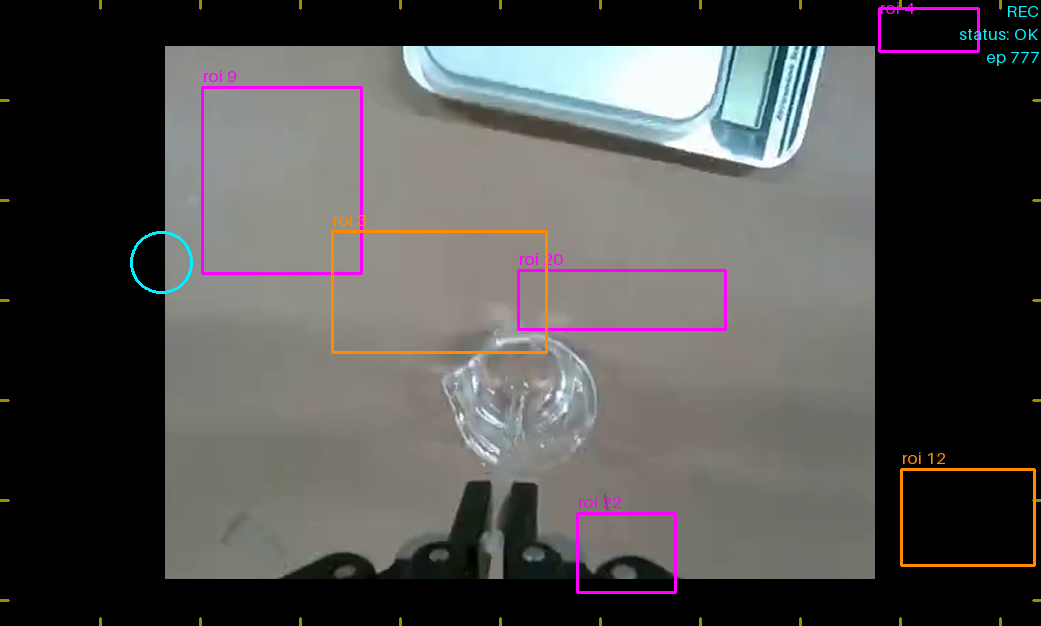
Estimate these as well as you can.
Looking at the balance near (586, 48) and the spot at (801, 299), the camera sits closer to the balance near (586, 48).
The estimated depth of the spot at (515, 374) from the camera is 29.3 centimetres.
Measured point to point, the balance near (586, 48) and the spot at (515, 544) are 22.3 centimetres apart.
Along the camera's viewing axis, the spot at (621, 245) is 29.4 centimetres out.
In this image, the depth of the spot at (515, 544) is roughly 11.4 centimetres.
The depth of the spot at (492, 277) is 29.1 centimetres.
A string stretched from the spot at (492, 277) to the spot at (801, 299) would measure 17.4 centimetres.
